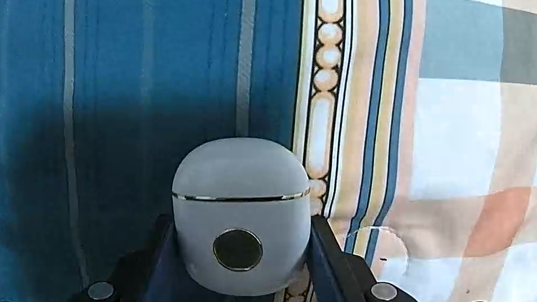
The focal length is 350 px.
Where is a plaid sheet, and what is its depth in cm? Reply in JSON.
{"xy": [524, 91], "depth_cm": 9.7}
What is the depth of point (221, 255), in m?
0.10
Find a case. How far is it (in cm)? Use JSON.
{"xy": [239, 220], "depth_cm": 9.6}
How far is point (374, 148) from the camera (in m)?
0.11
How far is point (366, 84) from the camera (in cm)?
10.3
